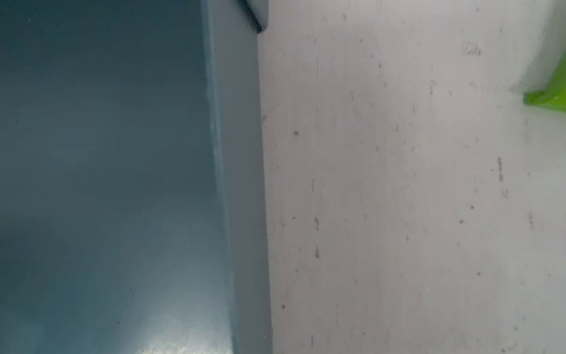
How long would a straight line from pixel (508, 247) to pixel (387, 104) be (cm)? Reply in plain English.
The Euclidean distance from pixel (508, 247) to pixel (387, 104) measures 4.7 cm.
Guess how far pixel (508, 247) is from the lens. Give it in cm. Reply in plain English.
In camera coordinates, pixel (508, 247) has a depth of 13.8 cm.
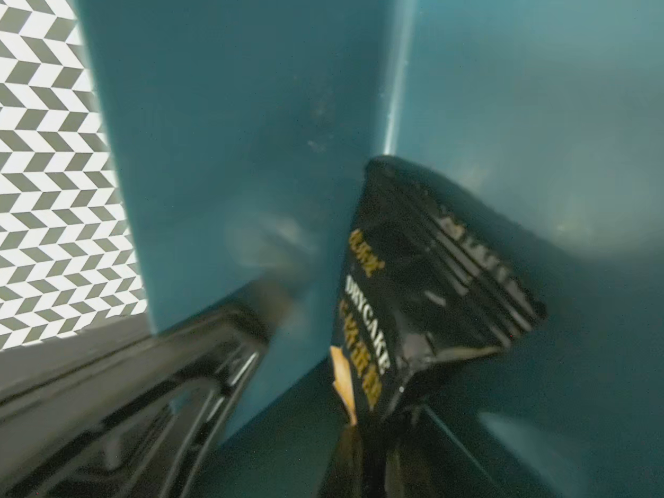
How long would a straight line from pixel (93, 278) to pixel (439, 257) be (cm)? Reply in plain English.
The Euclidean distance from pixel (93, 278) to pixel (439, 257) measures 69.2 cm.
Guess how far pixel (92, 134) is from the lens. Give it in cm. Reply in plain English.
In camera coordinates, pixel (92, 134) has a depth of 52.9 cm.
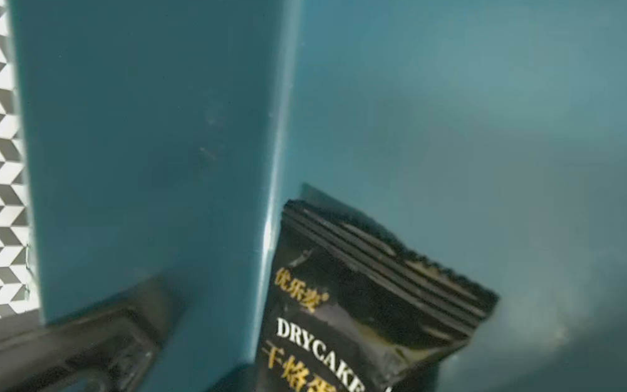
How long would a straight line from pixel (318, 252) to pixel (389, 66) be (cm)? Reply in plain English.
The Euclidean distance from pixel (318, 252) to pixel (389, 66) measures 4.0 cm.
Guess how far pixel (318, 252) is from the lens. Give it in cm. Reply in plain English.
In camera coordinates, pixel (318, 252) has a depth of 9.8 cm.
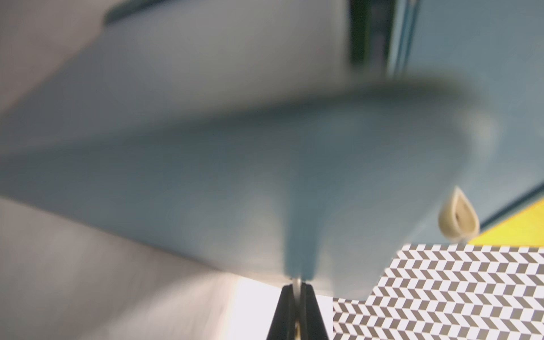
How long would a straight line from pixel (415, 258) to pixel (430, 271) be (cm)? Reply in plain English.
The Euclidean distance from pixel (415, 258) to pixel (430, 271) measures 4.5 cm.
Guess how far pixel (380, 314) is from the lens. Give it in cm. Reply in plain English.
In camera coordinates, pixel (380, 314) has a depth of 58.9 cm.
